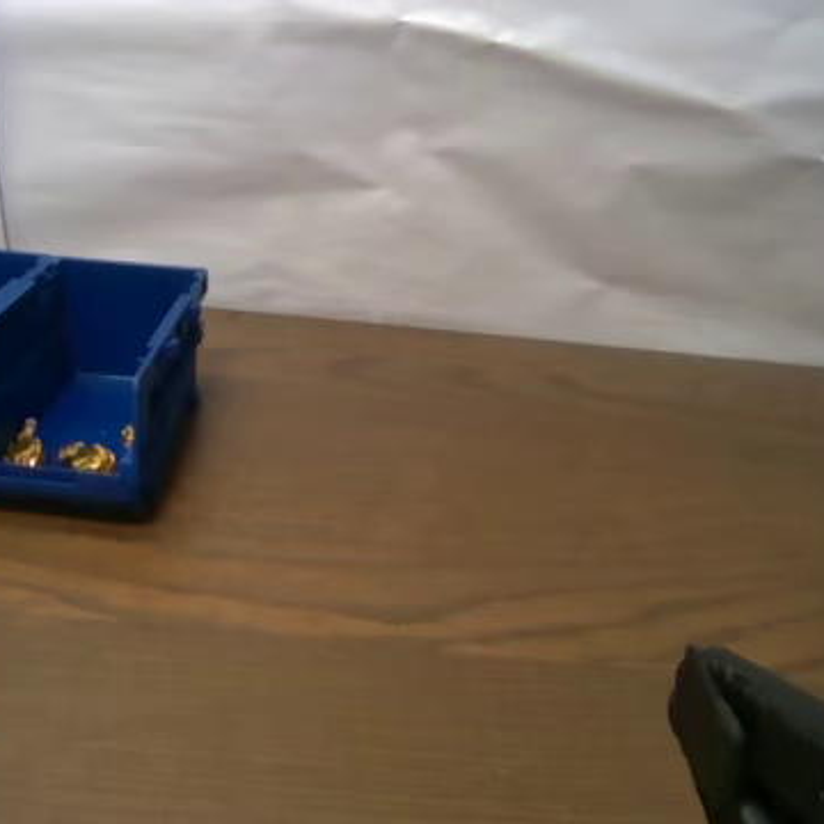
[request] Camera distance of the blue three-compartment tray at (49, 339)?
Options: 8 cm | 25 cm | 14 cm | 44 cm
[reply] 44 cm
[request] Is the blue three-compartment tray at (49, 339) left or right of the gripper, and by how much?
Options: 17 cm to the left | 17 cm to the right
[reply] 17 cm to the left
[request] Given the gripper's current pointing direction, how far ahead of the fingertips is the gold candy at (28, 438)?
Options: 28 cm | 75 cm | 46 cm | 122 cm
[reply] 28 cm
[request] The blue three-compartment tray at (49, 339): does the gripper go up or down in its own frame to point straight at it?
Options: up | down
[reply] down
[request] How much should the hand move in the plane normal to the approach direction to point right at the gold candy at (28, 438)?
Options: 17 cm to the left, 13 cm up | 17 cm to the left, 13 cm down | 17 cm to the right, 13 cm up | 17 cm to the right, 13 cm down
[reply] 17 cm to the left, 13 cm down
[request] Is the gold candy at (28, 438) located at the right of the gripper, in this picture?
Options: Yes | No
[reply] No
